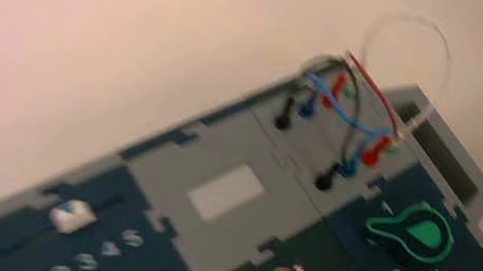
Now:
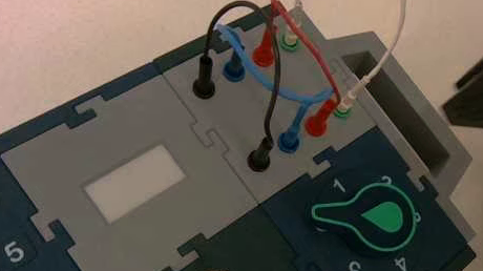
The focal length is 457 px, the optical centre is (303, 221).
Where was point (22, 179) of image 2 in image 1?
[142, 182]
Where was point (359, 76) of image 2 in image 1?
[405, 121]
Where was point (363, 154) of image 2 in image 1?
[407, 184]
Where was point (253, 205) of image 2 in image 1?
[318, 217]
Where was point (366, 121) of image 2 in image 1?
[411, 158]
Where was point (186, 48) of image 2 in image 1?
[273, 91]
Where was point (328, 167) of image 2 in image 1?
[378, 192]
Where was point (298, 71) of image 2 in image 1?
[357, 114]
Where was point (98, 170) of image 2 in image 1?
[198, 180]
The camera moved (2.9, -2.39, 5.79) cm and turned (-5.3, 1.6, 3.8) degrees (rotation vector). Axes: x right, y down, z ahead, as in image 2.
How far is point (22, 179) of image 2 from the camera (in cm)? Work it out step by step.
In image 1: (142, 182)
Lens distortion: small
Corrected for the turn = (142, 182) rotated by (5.3, -1.6, -3.8) degrees = (122, 150)
Parallax in x = 122 - 22 = 100 px
Pixels from centre = 122 - 303 = -181 px
Depth = (focal length * move right - pixels from centre * move ahead) / parallax = (457 * 2.9 - (-181) * 5.79) / 100 = (1325.3 - (-1047.99)) / 100 = 2373.29 / 100 = 23.7 cm
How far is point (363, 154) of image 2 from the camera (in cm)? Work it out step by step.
In image 1: (407, 184)
Lens distortion: small
Corrected for the turn = (407, 184) rotated by (5.3, -1.6, -3.8) degrees = (391, 135)
Parallax in x = 391 - 363 = 28 px
Pixels from centre = 391 - 303 = 88 px
Depth = (focal length * move right - pixels from centre * move ahead) / parallax = (457 * 2.9 - 88 * 5.79) / 28 = (1325.3 - 509.52) / 28 = 815.78 / 28 = 29.1 cm
